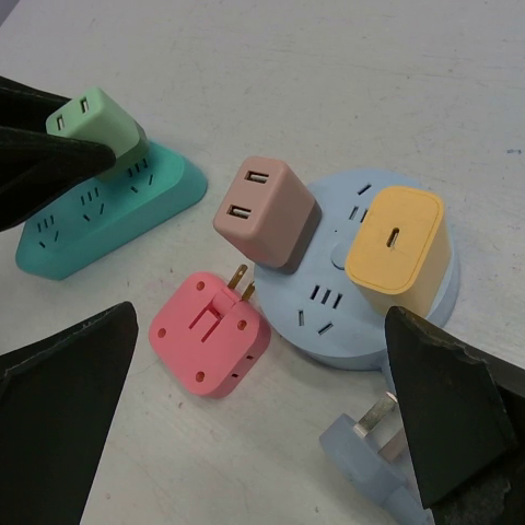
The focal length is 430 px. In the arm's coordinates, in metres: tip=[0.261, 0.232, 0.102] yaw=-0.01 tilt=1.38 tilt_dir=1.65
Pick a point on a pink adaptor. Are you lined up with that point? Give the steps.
Pink adaptor: pixel (208, 348)
Where the gripper would land if it went straight down: (317, 360)
Offset right in the image ~ -0.065 m
Offset up in the image ~ 0.015 m
Image right, in the arm's axes = (cos(yaw), sin(yaw)) = (cos(-0.01), sin(-0.01)) = (1.000, -0.010)
Image up, in the arm's axes = (-sin(yaw), cos(yaw)) = (0.010, 1.000)
Move = offset right * image right + offset up * image up = -0.065 * (1.000, -0.010) + 0.015 * (0.010, 1.000) = (-0.065, 0.016) m
New position = tip + move = (0.261, 0.232) + (-0.065, 0.016) = (0.196, 0.248) m
Length of the move = sqrt((-0.065)**2 + 0.016**2) = 0.067 m
Lined up (within 0.02 m)? 0.067 >= 0.02, so no
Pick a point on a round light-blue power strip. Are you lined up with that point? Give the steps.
Round light-blue power strip: pixel (326, 312)
Where the gripper would land if it went straight down: (317, 360)
Offset right in the image ~ 0.008 m
Offset up in the image ~ 0.021 m
Image right, in the arm's axes = (cos(yaw), sin(yaw)) = (cos(-0.01), sin(-0.01)) = (1.000, -0.010)
Image up, in the arm's axes = (-sin(yaw), cos(yaw)) = (0.010, 1.000)
Move = offset right * image right + offset up * image up = 0.008 * (1.000, -0.010) + 0.021 * (0.010, 1.000) = (0.008, 0.021) m
New position = tip + move = (0.261, 0.232) + (0.008, 0.021) = (0.269, 0.253) m
Length of the move = sqrt(0.008**2 + 0.021**2) = 0.022 m
Lined up (within 0.02 m)? 0.022 >= 0.02, so no
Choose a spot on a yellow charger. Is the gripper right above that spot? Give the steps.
Yellow charger: pixel (397, 252)
Where the gripper would land if it went straight down: (317, 360)
Offset right in the image ~ 0.048 m
Offset up in the image ~ 0.023 m
Image right, in the arm's axes = (cos(yaw), sin(yaw)) = (cos(-0.01), sin(-0.01)) = (1.000, -0.010)
Image up, in the arm's axes = (-sin(yaw), cos(yaw)) = (0.010, 1.000)
Move = offset right * image right + offset up * image up = 0.048 * (1.000, -0.010) + 0.023 * (0.010, 1.000) = (0.048, 0.023) m
New position = tip + move = (0.261, 0.232) + (0.048, 0.023) = (0.309, 0.255) m
Length of the move = sqrt(0.048**2 + 0.023**2) = 0.053 m
Lined up (within 0.02 m)? 0.053 >= 0.02, so no
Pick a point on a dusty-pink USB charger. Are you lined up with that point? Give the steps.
Dusty-pink USB charger: pixel (266, 213)
Where the gripper would land if it went straight down: (317, 360)
Offset right in the image ~ -0.004 m
Offset up in the image ~ 0.051 m
Image right, in the arm's axes = (cos(yaw), sin(yaw)) = (cos(-0.01), sin(-0.01)) = (1.000, -0.010)
Image up, in the arm's axes = (-sin(yaw), cos(yaw)) = (0.010, 1.000)
Move = offset right * image right + offset up * image up = -0.004 * (1.000, -0.010) + 0.051 * (0.010, 1.000) = (-0.003, 0.051) m
New position = tip + move = (0.261, 0.232) + (-0.003, 0.051) = (0.258, 0.283) m
Length of the move = sqrt((-0.003)**2 + 0.051**2) = 0.051 m
Lined up (within 0.02 m)? 0.051 >= 0.02, so no
